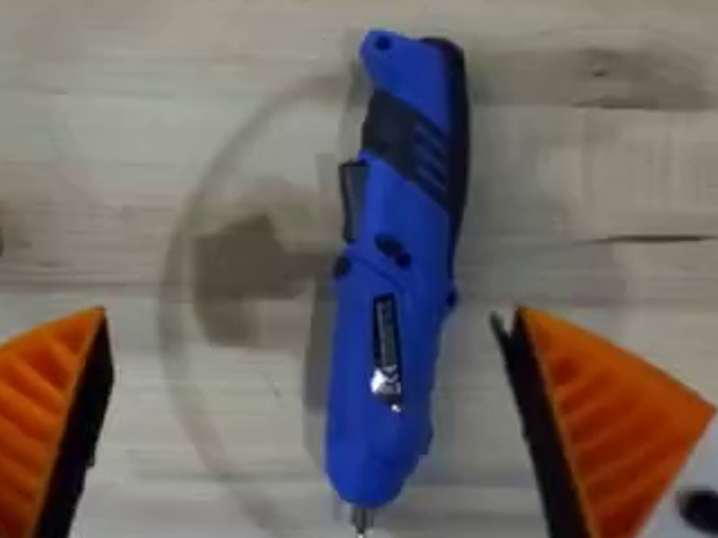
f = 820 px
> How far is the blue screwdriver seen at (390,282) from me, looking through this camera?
34.4 centimeters
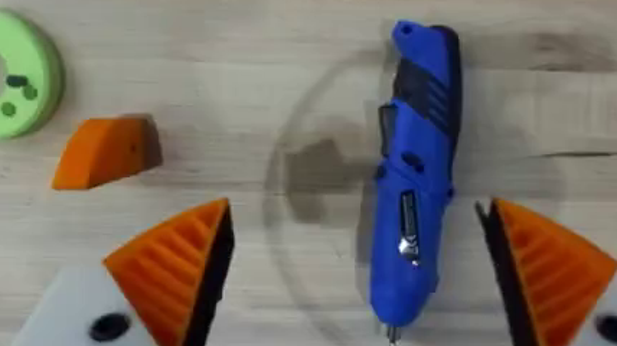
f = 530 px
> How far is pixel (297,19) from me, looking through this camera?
37.2 centimeters
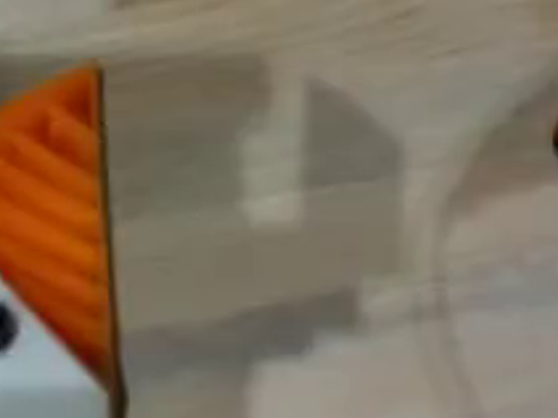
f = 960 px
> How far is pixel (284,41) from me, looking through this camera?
43.8 centimeters
